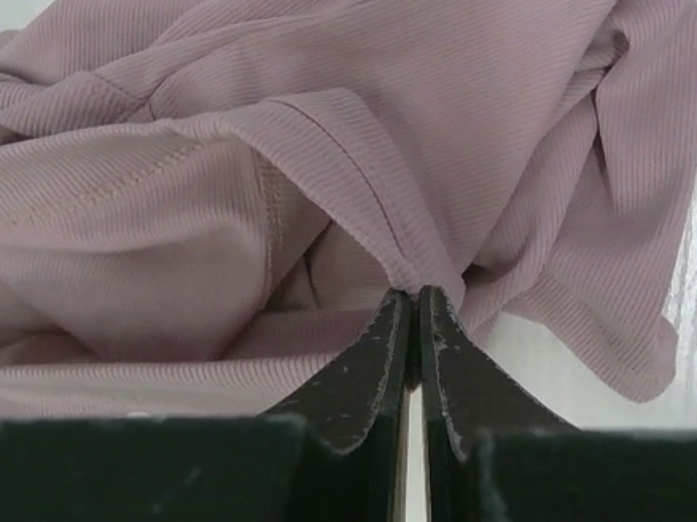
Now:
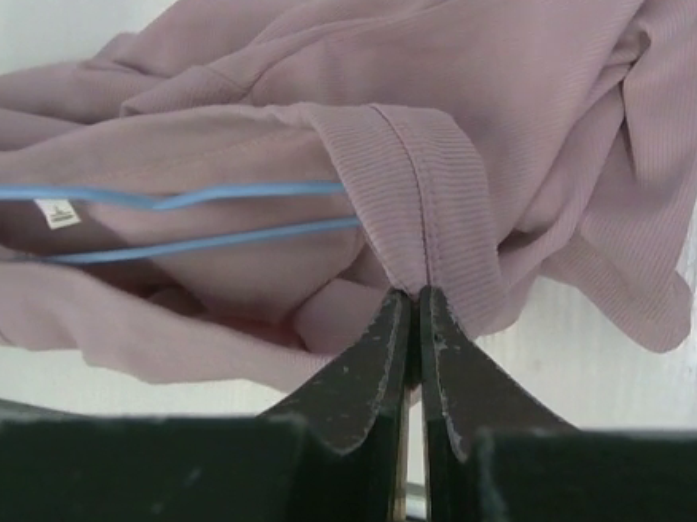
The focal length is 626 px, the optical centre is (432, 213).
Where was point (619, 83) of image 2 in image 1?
[592, 92]
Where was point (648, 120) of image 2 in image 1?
[627, 135]
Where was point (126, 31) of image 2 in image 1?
[8, 28]
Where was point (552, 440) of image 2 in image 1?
on the gripper
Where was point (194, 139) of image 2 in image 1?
[75, 168]
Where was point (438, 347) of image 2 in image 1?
on the gripper
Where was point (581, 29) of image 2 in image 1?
[547, 28]
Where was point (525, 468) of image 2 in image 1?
on the gripper
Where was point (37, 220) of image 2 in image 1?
out of view
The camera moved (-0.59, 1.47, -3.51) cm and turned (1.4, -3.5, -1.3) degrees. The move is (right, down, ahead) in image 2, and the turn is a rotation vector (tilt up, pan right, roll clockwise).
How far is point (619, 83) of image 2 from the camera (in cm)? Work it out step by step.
Same point in image 1: (592, 92)
Lens distortion: small
Corrected for the turn = (592, 92) rotated by (-1.4, 3.5, 1.3) degrees = (635, 110)
Shift in y = 110 - 83 = 27 px
Pixels from centre = 110 - 213 = -103 px
Depth = (focal length * move down - pixels from centre * move ahead) / shift = (626 * 1.47 - (-103) * (-3.51)) / 27 = (920.22 - 361.53) / 27 = 558.69 / 27 = 20.7 cm
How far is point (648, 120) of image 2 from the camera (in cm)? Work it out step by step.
Same point in image 1: (627, 135)
Lens distortion: small
Corrected for the turn = (627, 135) rotated by (-1.4, 3.5, 1.3) degrees = (671, 154)
Shift in y = 154 - 120 = 34 px
Pixels from centre = 154 - 213 = -59 px
Depth = (focal length * move down - pixels from centre * move ahead) / shift = (626 * 1.47 - (-59) * (-3.51)) / 34 = (920.22 - 207.09) / 34 = 713.13 / 34 = 21.0 cm
